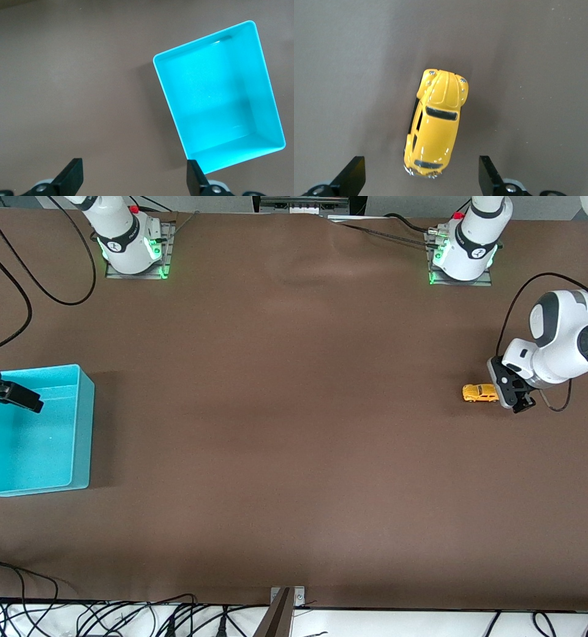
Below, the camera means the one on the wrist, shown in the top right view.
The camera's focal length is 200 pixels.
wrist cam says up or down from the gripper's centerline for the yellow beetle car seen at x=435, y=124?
Up.
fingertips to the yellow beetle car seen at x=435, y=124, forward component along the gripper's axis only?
Approx. 9mm.
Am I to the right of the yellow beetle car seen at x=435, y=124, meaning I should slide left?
No.
